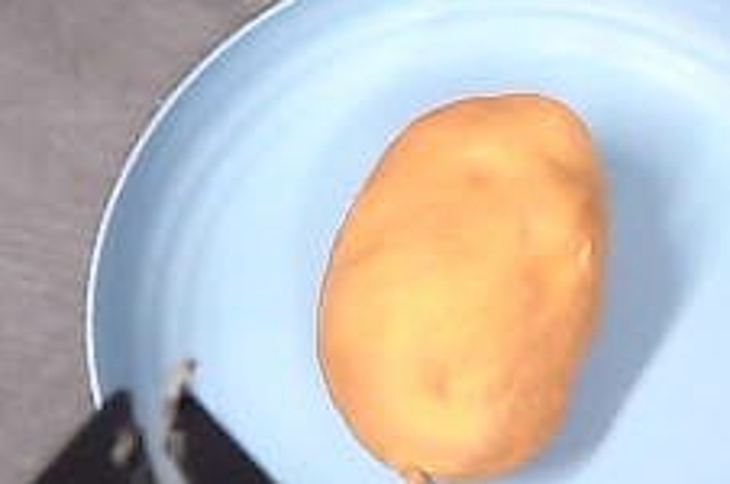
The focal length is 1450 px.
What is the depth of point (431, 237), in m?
0.32
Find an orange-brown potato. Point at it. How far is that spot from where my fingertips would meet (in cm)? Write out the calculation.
Where the fingertips would meet: pixel (150, 427), depth: about 13.4 cm
Orange-brown potato: pixel (460, 298), depth: about 31.4 cm
Ahead = object depth - fingertip depth = 31.4 - 13.4 = 18.0 cm
Right of the fingertips: about 6.7 cm
Down from the fingertips: about 0.7 cm
Distance = sqrt(ahead^2 + right^2 + down^2) = sqrt(18.0^2 + 6.7^2 + 0.7^2) = 19.2 cm
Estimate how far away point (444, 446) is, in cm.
31.7
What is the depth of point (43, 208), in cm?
42.6
